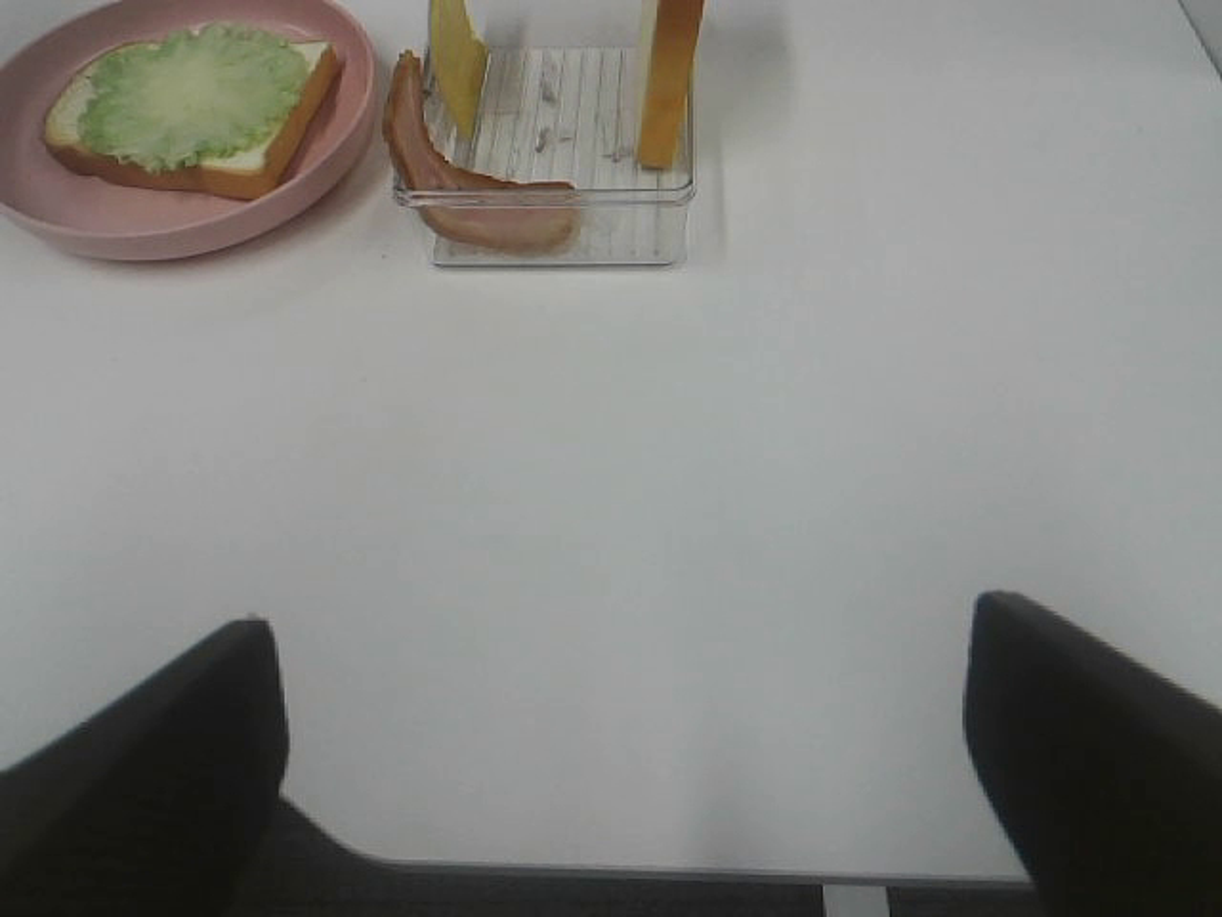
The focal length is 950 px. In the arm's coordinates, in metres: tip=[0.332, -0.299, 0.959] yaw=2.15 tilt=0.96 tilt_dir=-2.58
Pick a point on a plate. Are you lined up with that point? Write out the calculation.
Plate: at (83, 214)
Spot straight below the gripper: (583, 911)
Offset right in the picture: about -0.242 m
Offset up in the picture: about 0.306 m
Picture right, in the arm's axes = (cos(yaw), sin(yaw)) = (cos(2.15), sin(2.15)) = (-0.547, 0.837)
Picture up, in the arm's axes = (-sin(yaw), cos(yaw)) = (-0.837, -0.547)
Move = offset right * picture right + offset up * picture up = -0.242 * (-0.547, 0.837) + 0.306 * (-0.837, -0.547) = (-0.124, -0.370) m
Target = tip + move = (0.332, -0.299) + (-0.124, -0.370) = (0.208, -0.669) m
Distance to move = sqrt((-0.124)^2 + (-0.370)^2) = 0.390 m
Lined up (within 0.02 m)? 0.390 >= 0.02, so no
